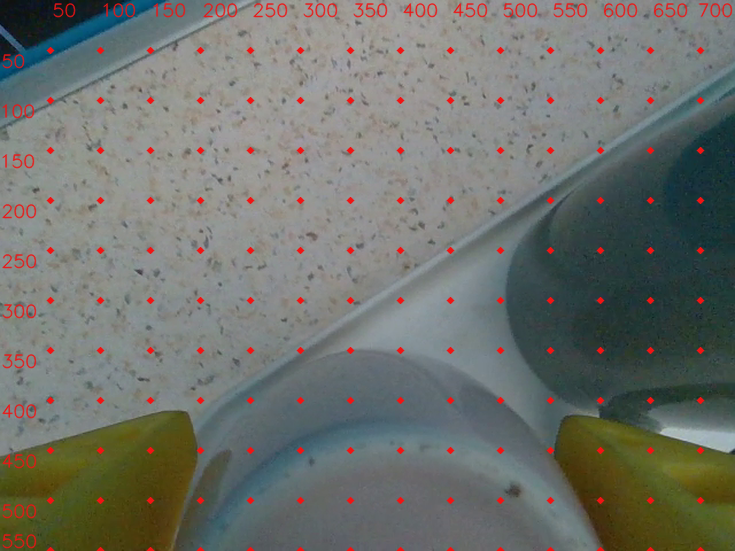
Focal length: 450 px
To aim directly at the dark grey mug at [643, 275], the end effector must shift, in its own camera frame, up.
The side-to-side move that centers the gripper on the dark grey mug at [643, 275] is 2.2in to the right.
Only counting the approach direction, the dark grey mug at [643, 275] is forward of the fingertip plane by 0.6in.
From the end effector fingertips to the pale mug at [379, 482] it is 1.2in.
